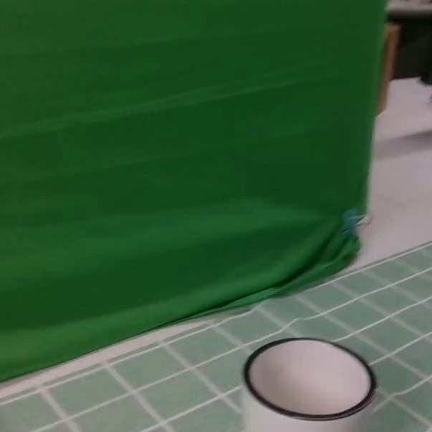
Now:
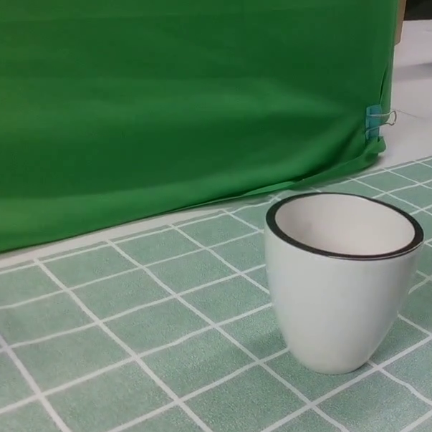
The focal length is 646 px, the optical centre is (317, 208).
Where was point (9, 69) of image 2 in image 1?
[20, 222]
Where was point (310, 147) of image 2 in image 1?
[290, 254]
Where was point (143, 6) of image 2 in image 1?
[139, 155]
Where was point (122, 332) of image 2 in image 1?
out of view
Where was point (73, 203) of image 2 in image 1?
[73, 328]
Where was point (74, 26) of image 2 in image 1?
[78, 179]
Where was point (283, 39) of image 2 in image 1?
[265, 165]
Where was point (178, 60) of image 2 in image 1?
[170, 195]
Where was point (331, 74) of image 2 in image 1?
[309, 189]
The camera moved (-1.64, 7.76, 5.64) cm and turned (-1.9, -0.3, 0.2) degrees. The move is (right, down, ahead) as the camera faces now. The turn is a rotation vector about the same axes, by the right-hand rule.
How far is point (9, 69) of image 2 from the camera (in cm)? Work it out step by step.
In image 1: (20, 222)
Lens distortion: small
Corrected for the turn = (20, 222) rotated by (1.9, 0.3, -0.2) degrees = (24, 202)
Parallax in y = 202 - 69 = 133 px
Pixels from centre = 202 - 208 = -6 px
Depth = (focal length * move down - pixels from centre * move ahead) / parallax = (646 * 7.76 - (-6) * 5.64) / 133 = (5012.96 - (-33.84)) / 133 = 5046.8 / 133 = 37.9 cm
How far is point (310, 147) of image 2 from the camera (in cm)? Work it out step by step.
In image 1: (290, 254)
Lens distortion: small
Corrected for the turn = (290, 254) rotated by (1.9, 0.3, -0.2) degrees = (294, 233)
Parallax in y = 233 - 147 = 86 px
Pixels from centre = 233 - 208 = 25 px
Depth = (focal length * move down - pixels from centre * move ahead) / parallax = (646 * 7.76 - 25 * 5.64) / 86 = (5012.96 - 141) / 86 = 4871.96 / 86 = 56.7 cm
